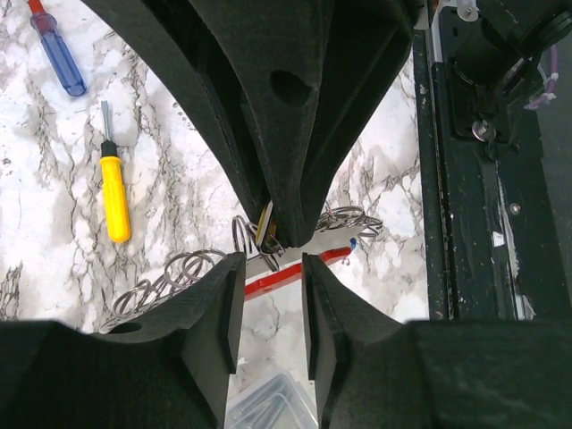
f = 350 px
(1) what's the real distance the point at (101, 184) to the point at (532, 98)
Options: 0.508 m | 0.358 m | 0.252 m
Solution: 0.508 m
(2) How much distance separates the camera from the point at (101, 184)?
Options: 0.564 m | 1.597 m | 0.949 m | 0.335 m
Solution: 0.335 m
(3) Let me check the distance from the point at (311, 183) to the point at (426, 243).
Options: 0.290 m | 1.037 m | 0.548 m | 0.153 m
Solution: 0.290 m
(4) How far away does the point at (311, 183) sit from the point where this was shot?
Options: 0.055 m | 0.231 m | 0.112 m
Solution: 0.112 m
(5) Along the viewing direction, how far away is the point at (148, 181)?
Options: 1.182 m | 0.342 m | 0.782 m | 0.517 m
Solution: 0.342 m
